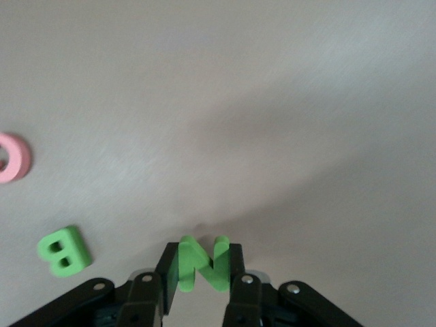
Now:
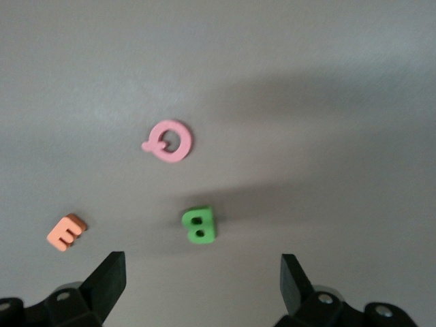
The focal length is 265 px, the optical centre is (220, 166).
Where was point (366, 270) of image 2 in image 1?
[289, 256]
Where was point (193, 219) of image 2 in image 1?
[51, 245]
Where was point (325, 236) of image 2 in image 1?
[223, 226]
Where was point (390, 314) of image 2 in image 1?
on the gripper
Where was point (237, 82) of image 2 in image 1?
[59, 71]
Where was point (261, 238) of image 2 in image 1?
[146, 250]
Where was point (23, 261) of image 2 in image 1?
out of view
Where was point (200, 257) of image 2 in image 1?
hidden
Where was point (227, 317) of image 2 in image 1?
out of view
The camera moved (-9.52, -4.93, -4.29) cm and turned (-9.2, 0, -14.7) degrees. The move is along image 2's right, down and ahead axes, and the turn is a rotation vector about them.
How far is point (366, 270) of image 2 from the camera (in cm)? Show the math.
Same point in image 1: (289, 256)
Lens distortion: small
Without the rotation = (289, 256) rotated by (9.2, 0, 14.7) degrees = (267, 225)
Shift in x = 267 - 366 = -99 px
Pixels from centre = 267 - 220 = 47 px
Depth = (focal length * move right - pixels from centre * move ahead) / shift = (265 * (-9.52) - 47 * (-4.29)) / (-99) = (-2522.8 - (-201.63)) / (-99) = -2321.17 / (-99) = 23.4 cm
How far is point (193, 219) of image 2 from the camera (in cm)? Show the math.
Same point in image 1: (51, 245)
Lens distortion: small
Without the rotation = (51, 245) rotated by (9.2, 0, 14.7) degrees = (46, 157)
Shift in x = 46 - 193 = -147 px
Pixels from centre = 46 - 220 = -174 px
Depth = (focal length * move right - pixels from centre * move ahead) / shift = (265 * (-9.52) - (-174) * (-4.29)) / (-147) = (-2522.8 - 746.46) / (-147) = -3269.26 / (-147) = 22.2 cm
